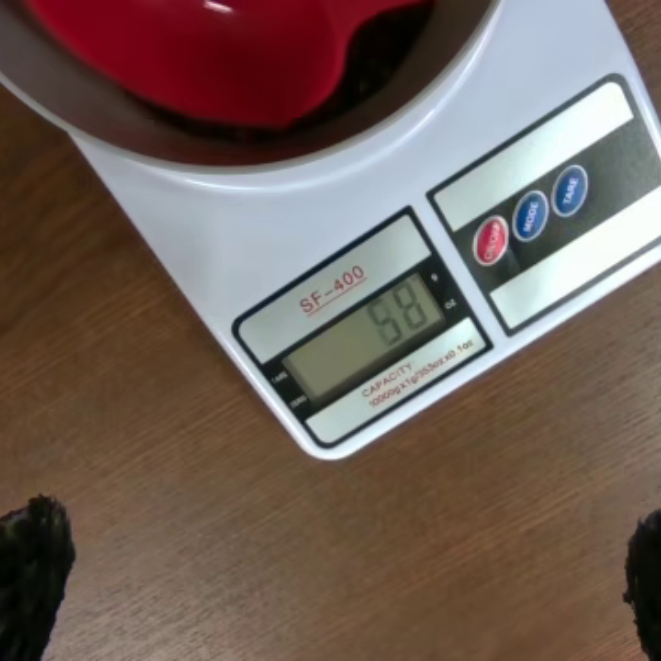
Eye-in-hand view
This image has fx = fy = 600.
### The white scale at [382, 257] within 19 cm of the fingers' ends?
Yes

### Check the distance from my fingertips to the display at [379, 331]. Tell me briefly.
The separation between the fingertips and the display at [379, 331] measures 10.6 cm.

